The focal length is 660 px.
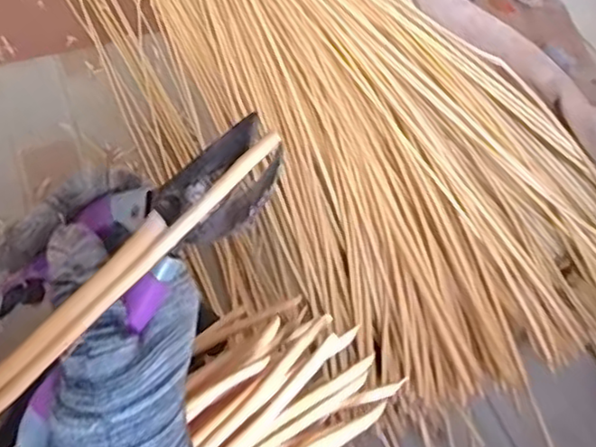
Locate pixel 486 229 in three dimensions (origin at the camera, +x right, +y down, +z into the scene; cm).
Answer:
(24.0, 0.3, 88.7)

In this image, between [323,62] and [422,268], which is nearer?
[422,268]

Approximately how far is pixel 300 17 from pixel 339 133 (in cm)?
21.0

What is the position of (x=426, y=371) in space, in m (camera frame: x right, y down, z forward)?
(0.138, 0.157, 0.777)

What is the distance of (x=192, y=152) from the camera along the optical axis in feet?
3.233

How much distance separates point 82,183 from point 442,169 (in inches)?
27.78

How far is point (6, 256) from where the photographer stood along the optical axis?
0.273 m

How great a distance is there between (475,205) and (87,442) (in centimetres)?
72.9

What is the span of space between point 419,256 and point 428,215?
0.066 meters

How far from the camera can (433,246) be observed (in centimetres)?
85.8

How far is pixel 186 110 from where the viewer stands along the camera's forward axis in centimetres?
99.1

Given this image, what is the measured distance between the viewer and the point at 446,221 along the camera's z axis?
881mm

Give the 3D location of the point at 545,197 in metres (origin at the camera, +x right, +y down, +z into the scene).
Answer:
(0.317, -0.040, 0.891)

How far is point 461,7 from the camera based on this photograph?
1.030 m

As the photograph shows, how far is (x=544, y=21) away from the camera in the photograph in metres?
1.213

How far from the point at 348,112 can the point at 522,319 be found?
33.8 centimetres

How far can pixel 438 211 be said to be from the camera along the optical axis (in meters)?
0.882

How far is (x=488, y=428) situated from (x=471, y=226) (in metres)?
0.256

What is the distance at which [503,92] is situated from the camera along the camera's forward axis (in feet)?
3.108
